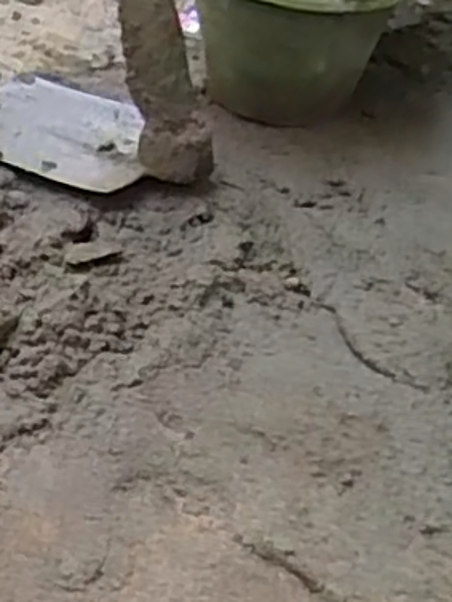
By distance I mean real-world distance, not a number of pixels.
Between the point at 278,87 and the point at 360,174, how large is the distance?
123mm

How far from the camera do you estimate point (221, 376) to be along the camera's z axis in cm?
69.3

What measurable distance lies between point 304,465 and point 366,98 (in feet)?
1.762

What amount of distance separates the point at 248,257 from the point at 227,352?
11.5cm

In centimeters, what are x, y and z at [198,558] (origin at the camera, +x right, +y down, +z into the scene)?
(-1.8, 16.3, 58.2)

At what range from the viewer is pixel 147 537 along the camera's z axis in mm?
590

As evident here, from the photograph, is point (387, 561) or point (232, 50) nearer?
point (387, 561)

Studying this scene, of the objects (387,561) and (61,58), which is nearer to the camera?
(387,561)

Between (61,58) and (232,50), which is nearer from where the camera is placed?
(232,50)

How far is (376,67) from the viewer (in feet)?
3.480

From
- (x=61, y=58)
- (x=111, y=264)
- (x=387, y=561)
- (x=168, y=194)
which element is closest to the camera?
(x=387, y=561)

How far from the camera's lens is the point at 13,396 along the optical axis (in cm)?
65.1

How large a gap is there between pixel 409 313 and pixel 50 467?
0.323 meters

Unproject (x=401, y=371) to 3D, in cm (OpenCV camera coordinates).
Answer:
(13.3, 5.3, 70.9)

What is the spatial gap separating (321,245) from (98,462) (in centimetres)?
31.5

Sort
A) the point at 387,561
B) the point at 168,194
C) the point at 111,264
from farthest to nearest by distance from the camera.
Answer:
the point at 168,194 → the point at 111,264 → the point at 387,561

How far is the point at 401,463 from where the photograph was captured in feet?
2.146

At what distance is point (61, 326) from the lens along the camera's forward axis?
695 mm

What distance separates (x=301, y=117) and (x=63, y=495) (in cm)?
53.1

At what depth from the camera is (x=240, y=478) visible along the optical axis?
634mm

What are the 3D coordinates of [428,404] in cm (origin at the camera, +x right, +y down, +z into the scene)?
(14.9, 7.7, 68.9)

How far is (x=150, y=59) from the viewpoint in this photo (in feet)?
2.609

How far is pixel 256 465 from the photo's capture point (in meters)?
0.641
